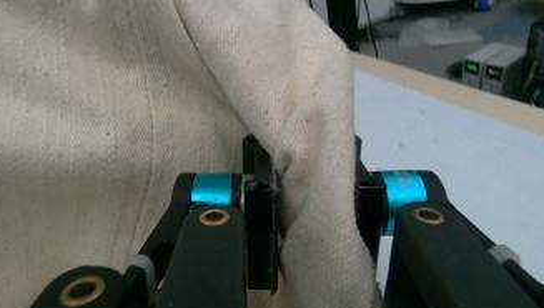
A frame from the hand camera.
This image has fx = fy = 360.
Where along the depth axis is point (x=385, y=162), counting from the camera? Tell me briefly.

It's 13.2 in away.

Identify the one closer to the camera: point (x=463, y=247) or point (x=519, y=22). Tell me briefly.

Point (x=463, y=247) sits closer.

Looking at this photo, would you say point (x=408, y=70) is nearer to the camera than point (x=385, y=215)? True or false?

False

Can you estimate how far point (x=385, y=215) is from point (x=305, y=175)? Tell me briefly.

I get 0.8 in.

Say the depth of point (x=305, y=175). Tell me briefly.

About 3.5 in from the camera.

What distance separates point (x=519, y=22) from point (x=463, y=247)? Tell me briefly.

Somewhere around 107.2 in.

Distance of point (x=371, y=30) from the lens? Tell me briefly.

About 98.5 in.

